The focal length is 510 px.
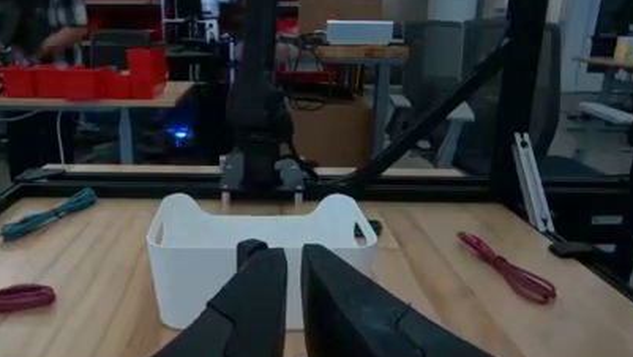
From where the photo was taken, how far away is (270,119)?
71.0 cm

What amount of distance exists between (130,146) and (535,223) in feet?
6.49

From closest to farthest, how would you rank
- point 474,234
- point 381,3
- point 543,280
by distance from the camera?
point 543,280
point 474,234
point 381,3

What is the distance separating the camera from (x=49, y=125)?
2591mm

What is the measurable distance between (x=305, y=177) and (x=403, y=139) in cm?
15.6

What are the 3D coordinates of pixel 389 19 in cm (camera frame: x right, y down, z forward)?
(31.3, -70.5, 232.9)

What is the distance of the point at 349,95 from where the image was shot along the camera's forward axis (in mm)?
2507

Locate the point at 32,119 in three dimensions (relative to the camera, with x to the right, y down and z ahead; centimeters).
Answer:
(-151.1, -31.6, 255.3)

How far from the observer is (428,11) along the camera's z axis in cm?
482.5

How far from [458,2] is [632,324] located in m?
4.78

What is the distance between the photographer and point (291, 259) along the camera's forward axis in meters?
0.42

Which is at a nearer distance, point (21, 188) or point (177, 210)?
point (177, 210)

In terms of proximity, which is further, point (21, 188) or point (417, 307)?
point (21, 188)

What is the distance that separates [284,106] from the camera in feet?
2.44

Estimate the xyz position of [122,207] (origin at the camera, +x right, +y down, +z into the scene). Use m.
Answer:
(-0.274, 0.041, 0.692)

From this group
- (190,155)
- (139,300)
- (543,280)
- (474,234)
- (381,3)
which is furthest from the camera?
(190,155)

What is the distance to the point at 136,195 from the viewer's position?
734 millimetres

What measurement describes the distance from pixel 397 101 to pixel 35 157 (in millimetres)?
1987

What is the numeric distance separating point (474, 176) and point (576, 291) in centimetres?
33.7

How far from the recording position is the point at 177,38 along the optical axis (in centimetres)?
342.8

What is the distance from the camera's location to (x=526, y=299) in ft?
1.68

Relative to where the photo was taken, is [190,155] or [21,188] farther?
[190,155]

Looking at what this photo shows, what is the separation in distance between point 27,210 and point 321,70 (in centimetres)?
196.5
